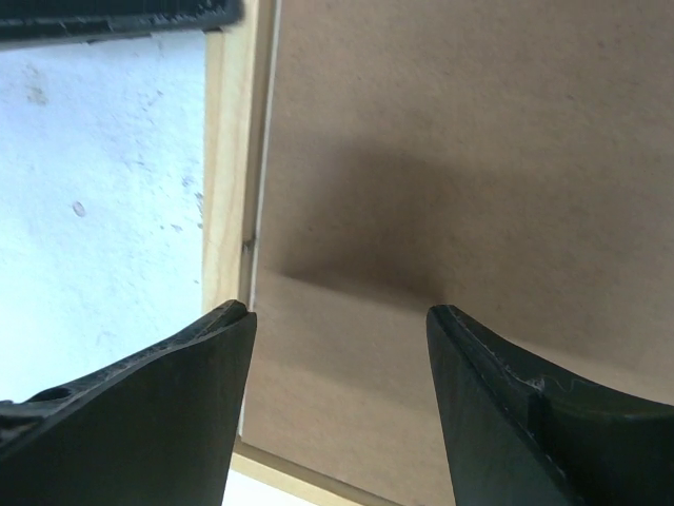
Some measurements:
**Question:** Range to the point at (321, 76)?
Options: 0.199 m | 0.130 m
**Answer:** 0.130 m

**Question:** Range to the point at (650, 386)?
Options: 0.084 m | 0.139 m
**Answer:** 0.139 m

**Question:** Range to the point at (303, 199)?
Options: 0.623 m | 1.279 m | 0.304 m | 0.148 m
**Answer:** 0.148 m

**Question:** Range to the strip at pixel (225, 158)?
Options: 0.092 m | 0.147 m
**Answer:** 0.147 m

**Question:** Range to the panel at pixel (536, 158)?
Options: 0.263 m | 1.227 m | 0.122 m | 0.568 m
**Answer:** 0.122 m

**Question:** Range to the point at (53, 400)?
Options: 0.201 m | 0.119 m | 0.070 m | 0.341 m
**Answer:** 0.070 m

